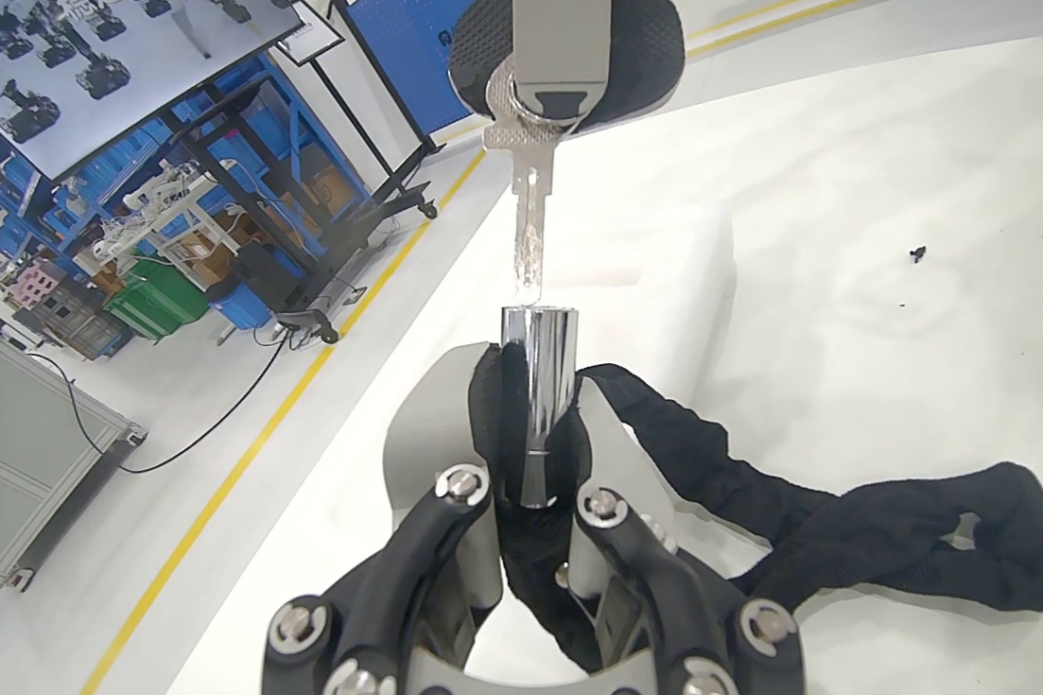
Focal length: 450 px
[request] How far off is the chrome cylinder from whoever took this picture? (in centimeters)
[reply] around 11.1 centimeters
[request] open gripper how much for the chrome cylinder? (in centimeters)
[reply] around 1.6 centimeters
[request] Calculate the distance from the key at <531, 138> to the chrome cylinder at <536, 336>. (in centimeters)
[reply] around 4.8 centimeters
